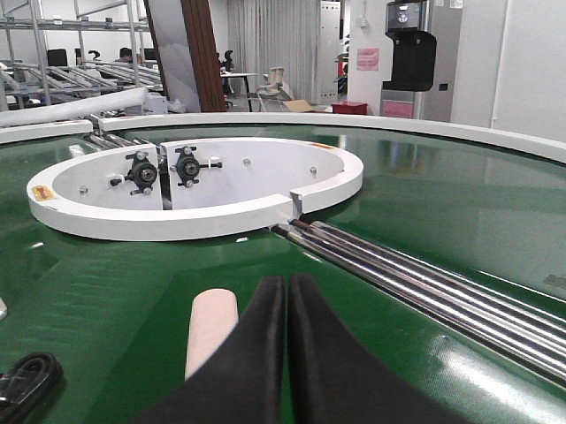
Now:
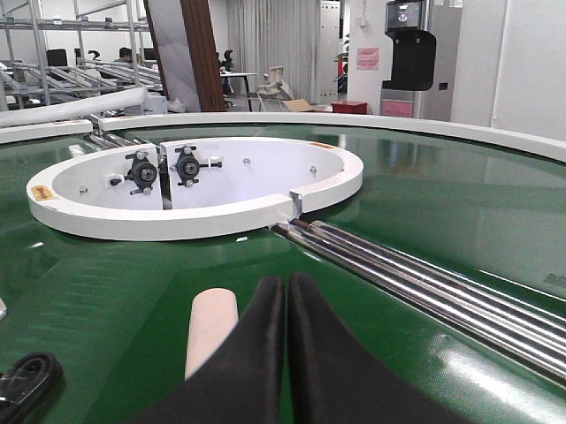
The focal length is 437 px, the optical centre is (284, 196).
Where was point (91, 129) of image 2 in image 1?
[91, 129]
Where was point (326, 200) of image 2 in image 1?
[326, 201]
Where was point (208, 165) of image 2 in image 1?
[208, 166]
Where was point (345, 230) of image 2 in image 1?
[345, 230]
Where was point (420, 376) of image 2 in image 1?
[419, 377]
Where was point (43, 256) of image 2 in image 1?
[43, 256]
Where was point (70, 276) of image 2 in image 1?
[70, 277]
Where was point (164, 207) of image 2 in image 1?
[165, 207]
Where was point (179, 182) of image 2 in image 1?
[180, 182]
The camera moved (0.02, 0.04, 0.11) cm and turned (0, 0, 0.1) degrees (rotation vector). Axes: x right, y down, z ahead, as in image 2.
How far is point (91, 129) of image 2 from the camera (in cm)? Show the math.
Same point in image 1: (91, 129)
Lens distortion: small
Without the rotation = (91, 129) rotated by (0, 0, -0.1) degrees = (91, 129)
Parallax in x = 91 - 91 = 0 px, too small to triangulate
Depth by eye ~ 145.3 cm
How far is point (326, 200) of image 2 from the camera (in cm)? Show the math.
Same point in image 1: (326, 201)
Lens distortion: small
Without the rotation = (326, 201) rotated by (0, 0, -0.1) degrees = (326, 201)
Parallax in y = 201 - 200 = 1 px, too small to triangulate
Depth by eye ~ 72.8 cm
